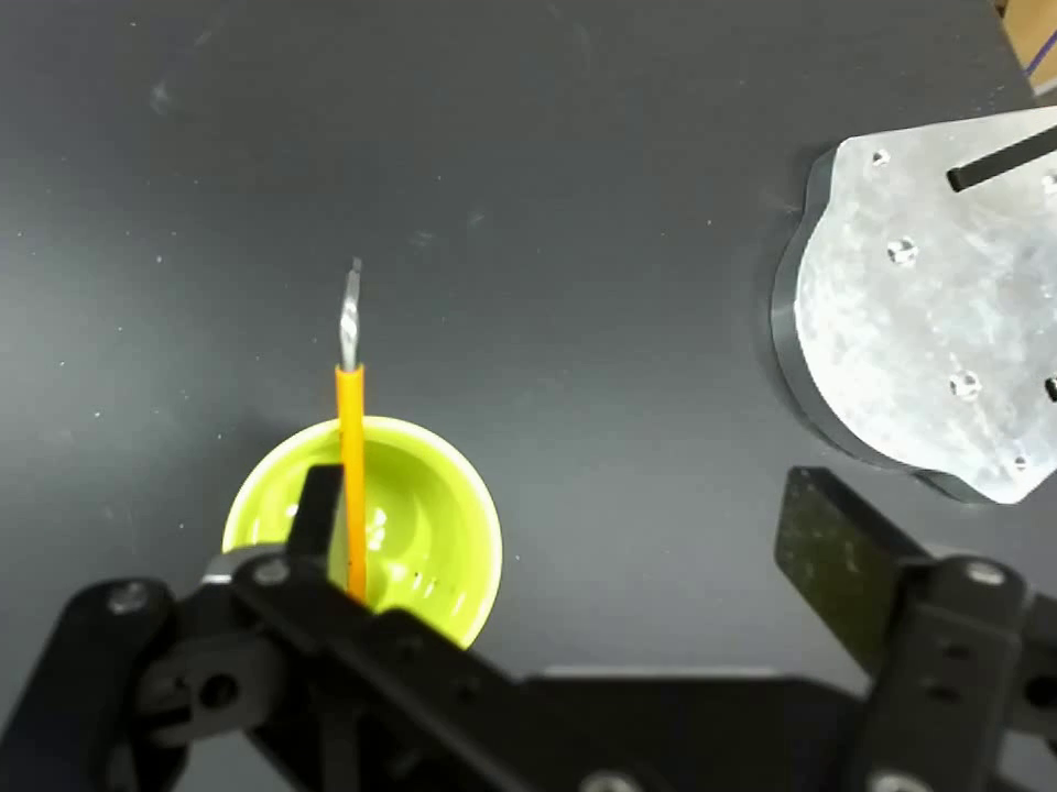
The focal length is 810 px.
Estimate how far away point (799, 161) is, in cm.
40.8
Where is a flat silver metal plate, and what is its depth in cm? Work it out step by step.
Location: (955, 296)
Endpoints: (944, 122), (944, 493)
Span in the image = 493 − 122 = 371 px
Actual span ≈ 18.3 cm
Distance = focal length × actual span / span in the image = 810 × 18.3 / 371 = 40.0 cm
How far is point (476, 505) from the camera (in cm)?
25.8
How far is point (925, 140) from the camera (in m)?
0.40
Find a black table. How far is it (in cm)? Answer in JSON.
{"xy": [40, 276], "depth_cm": 33.4}
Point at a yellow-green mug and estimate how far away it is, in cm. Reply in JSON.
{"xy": [435, 529], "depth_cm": 32.5}
